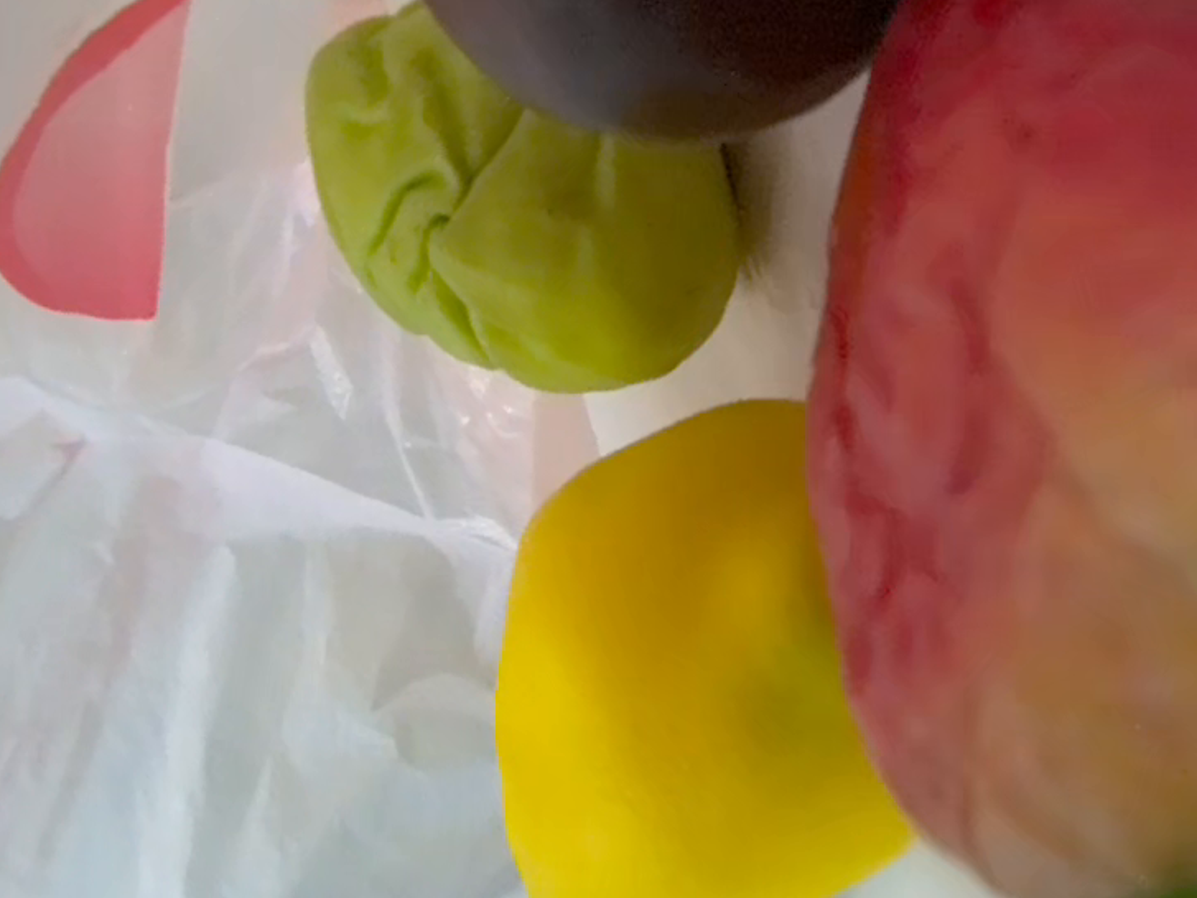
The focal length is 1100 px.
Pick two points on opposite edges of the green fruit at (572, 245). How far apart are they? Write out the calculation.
True size ≈ 6.7 cm
Endpoints: (307, 118), (720, 316)
Size in the image = √((720 - 307)² + (316 - 118)²) = 458 px
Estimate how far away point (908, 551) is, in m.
0.064
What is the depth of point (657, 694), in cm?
11.6
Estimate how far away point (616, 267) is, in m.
0.148
